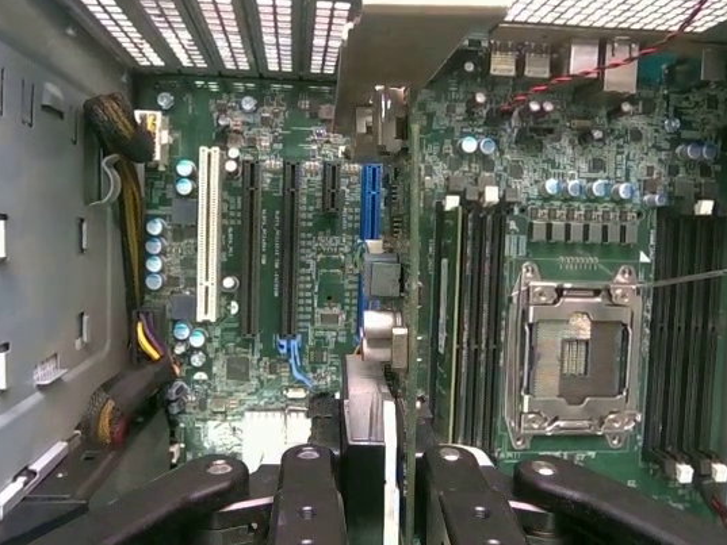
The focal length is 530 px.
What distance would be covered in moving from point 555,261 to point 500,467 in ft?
0.381

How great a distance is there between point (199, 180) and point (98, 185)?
4.7 cm

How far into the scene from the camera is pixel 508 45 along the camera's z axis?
26.5 cm

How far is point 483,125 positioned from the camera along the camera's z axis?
284 millimetres

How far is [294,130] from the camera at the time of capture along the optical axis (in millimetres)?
271

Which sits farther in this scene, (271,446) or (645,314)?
(645,314)

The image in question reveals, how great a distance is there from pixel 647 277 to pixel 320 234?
0.183 meters

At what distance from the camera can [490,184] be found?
28.2 cm

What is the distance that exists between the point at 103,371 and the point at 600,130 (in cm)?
27.8

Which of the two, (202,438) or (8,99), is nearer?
(8,99)

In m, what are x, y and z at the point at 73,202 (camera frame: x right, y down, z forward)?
(-0.112, -0.027, 0.200)

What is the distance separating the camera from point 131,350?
0.265 meters

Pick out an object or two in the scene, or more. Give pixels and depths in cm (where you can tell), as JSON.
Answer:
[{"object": "motherboard", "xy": [582, 198], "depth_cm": 29.3}, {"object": "gpu", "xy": [374, 334]}]

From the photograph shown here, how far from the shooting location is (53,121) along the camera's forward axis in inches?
7.03

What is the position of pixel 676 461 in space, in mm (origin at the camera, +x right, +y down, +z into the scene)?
(169, 103, 298)

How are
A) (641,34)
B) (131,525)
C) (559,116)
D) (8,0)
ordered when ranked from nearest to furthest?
(131,525) → (8,0) → (641,34) → (559,116)

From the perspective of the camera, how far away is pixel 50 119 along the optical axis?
0.578 feet

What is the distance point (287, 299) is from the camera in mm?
274
